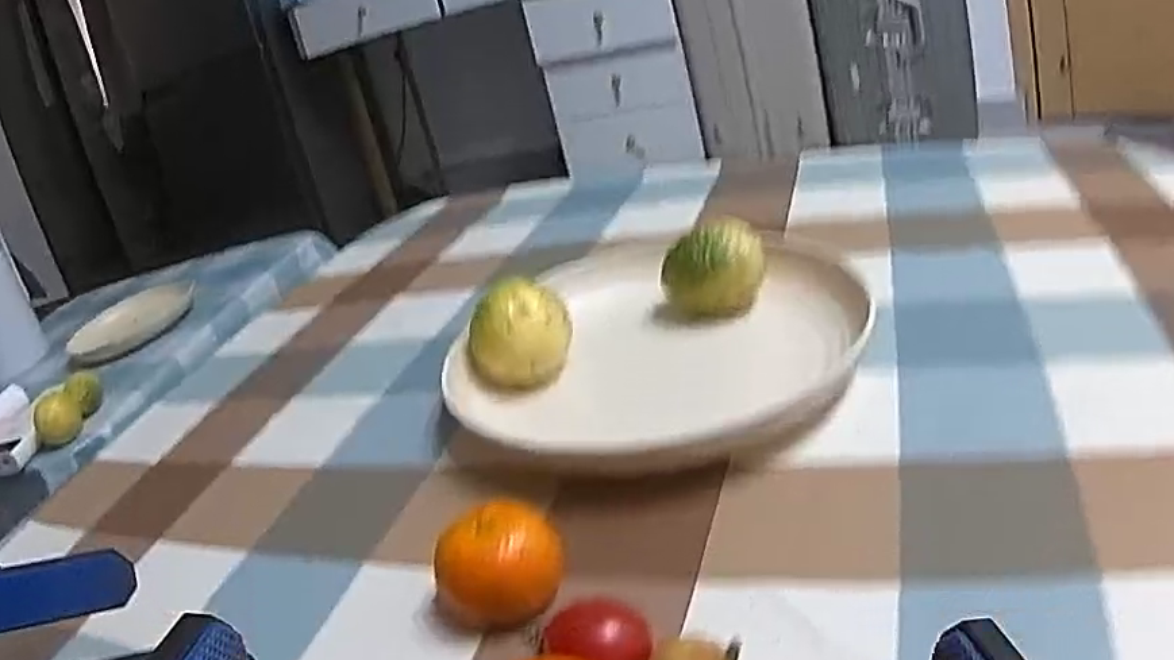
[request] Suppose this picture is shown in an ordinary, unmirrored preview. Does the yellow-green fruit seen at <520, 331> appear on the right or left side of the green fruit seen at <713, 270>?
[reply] left
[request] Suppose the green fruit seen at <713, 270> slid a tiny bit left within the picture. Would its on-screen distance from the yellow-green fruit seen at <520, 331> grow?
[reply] no
